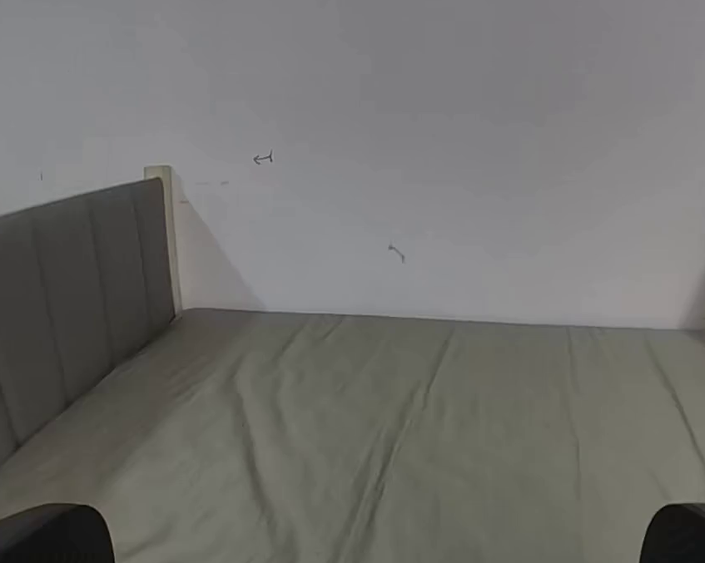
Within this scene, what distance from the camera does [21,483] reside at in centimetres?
54.1

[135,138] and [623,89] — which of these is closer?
[623,89]

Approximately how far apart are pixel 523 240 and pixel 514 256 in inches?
1.77

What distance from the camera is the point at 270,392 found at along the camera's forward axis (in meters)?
0.83

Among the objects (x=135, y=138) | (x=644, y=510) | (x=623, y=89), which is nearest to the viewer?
(x=644, y=510)

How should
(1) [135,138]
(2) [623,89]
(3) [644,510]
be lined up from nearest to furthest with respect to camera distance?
1. (3) [644,510]
2. (2) [623,89]
3. (1) [135,138]

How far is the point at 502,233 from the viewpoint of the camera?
3.658 ft

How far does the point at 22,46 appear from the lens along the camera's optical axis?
111.1 cm

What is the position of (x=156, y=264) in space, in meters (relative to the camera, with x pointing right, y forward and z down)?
(-0.478, 1.092, -0.041)

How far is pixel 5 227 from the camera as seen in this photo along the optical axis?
0.62m

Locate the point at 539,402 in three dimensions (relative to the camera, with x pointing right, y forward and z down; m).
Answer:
(0.334, 0.787, 0.217)

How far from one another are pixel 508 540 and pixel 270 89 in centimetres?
104.8

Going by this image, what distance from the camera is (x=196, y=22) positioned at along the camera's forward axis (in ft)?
3.44

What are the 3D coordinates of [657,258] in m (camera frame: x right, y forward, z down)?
(0.797, 1.075, -0.064)

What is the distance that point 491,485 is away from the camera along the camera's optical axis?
58.9cm

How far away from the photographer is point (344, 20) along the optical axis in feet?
3.32

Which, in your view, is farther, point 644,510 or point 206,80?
point 206,80

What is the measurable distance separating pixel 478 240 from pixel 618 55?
590mm

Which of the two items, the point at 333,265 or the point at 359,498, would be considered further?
the point at 333,265

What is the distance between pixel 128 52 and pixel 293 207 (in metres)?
0.63

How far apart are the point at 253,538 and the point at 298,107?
0.93 m

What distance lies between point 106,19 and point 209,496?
1222mm

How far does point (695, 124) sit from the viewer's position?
3.141 ft
